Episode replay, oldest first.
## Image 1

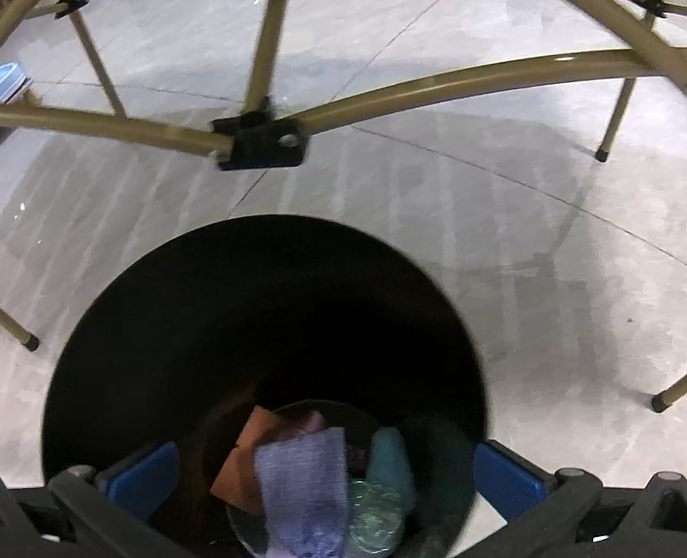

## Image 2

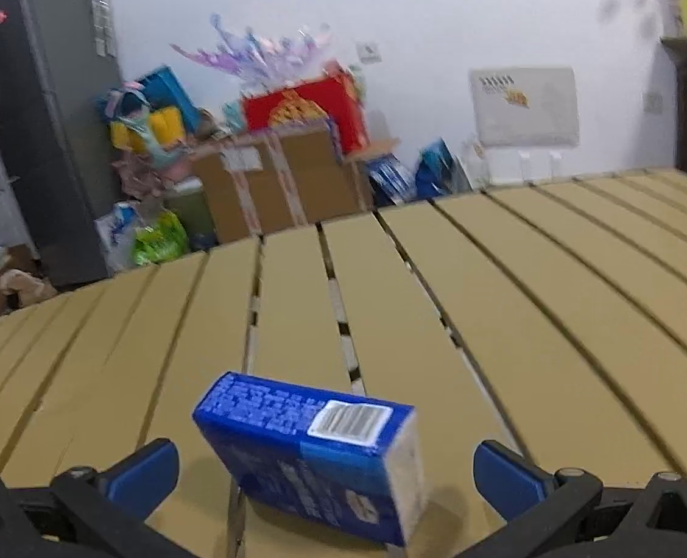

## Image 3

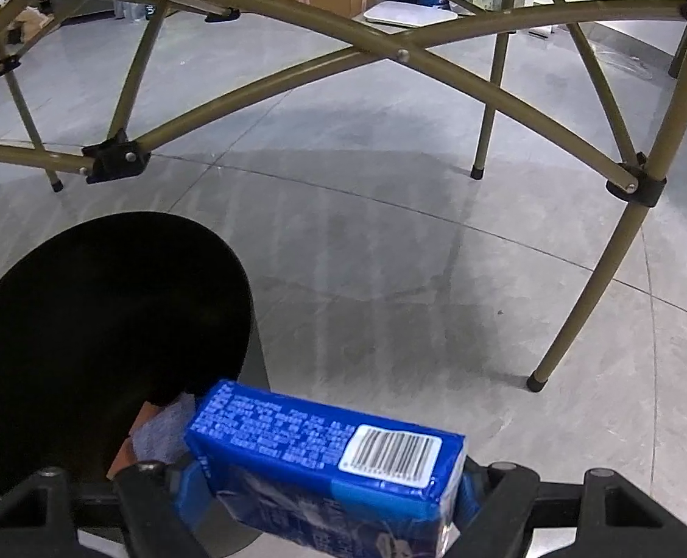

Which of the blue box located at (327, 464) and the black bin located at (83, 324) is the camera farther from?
the black bin

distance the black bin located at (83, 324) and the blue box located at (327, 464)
approx. 33.7 cm

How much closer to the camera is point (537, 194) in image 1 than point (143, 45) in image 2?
128.8 cm

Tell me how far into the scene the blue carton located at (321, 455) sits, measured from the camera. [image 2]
approx. 12.1 cm

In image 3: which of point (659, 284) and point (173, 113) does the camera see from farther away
point (173, 113)

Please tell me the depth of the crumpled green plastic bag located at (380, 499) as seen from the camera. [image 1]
approx. 32.9 cm

